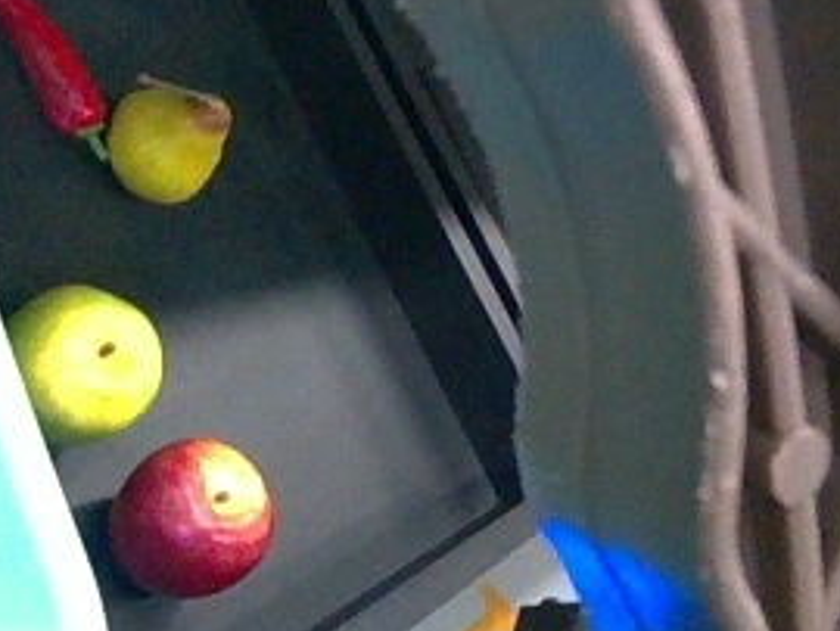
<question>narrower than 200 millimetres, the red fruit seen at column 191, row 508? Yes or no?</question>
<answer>yes</answer>
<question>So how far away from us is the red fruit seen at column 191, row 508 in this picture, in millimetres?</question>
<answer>~627 millimetres</answer>
